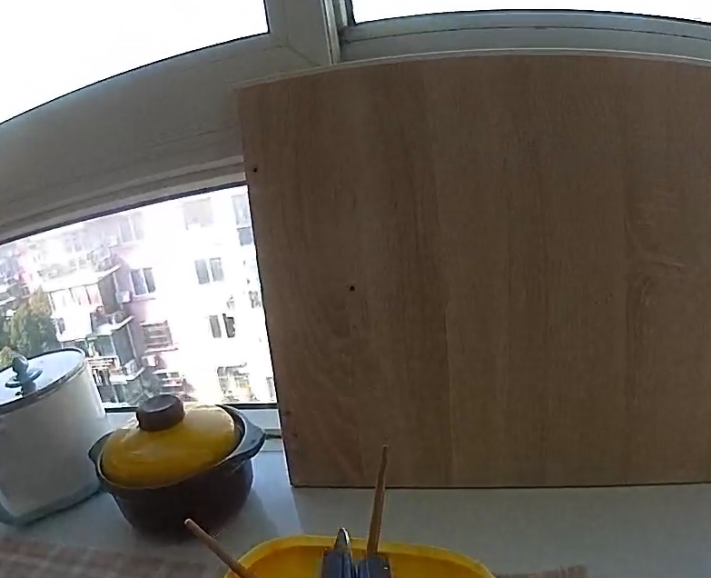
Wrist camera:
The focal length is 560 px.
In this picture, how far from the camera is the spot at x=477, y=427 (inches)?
20.4 inches
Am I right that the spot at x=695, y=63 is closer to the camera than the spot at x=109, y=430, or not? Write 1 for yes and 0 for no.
1
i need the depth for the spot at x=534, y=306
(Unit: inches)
19.3 inches
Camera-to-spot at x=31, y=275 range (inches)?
28.6 inches
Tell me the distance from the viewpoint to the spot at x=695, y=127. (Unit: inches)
16.9 inches
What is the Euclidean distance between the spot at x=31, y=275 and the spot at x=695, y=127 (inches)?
33.0 inches
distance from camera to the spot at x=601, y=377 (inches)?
19.1 inches
